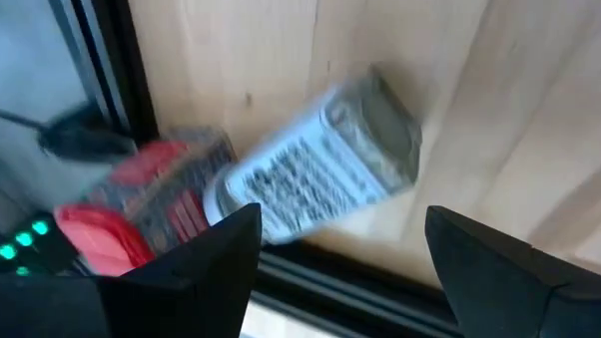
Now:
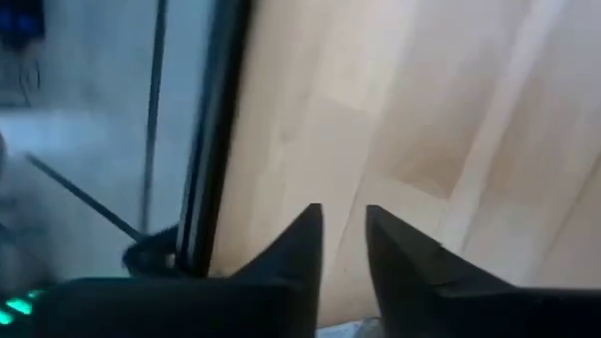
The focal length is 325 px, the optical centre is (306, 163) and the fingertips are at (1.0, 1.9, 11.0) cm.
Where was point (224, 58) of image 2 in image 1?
out of view
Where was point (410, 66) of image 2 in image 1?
out of view
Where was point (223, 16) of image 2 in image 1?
out of view
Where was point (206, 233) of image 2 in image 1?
[133, 92]
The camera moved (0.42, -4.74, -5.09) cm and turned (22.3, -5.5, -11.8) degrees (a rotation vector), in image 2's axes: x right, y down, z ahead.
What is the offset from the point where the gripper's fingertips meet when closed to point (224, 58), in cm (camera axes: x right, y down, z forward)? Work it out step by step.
In image 1: out of view, so can't triangulate
Depth ≈ 20.2 cm
Right of the camera = (x - centre x) · depth / focal length = (224 - 306) · 20.2 / 325 = -5.1 cm
Down from the camera = (y - centre y) · depth / focal length = (58 - 163) · 20.2 / 325 = -6.5 cm
Offset = (right, down, depth) - fingertips = (-5.1, -6.5, 20.2) - (1.0, 1.9, 11.0) = (-6.1, -8.4, 9.2) cm
If I closed now, would that point be between the fingertips? no
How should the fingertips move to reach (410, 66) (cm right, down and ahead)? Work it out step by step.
In image 1: out of view, so can't triangulate
Depth ≈ 16.1 cm
Right of the camera = (x - centre x) · depth / focal length = (410 - 306) · 16.1 / 325 = 5.2 cm
Down from the camera = (y - centre y) · depth / focal length = (66 - 163) · 16.1 / 325 = -4.8 cm
Offset = (right, down, depth) - fingertips = (5.2, -4.8, 16.1) - (1.0, 1.9, 11.0) = (4.2, -6.7, 5.1) cm
If I closed now, would that point be between the fingertips? no
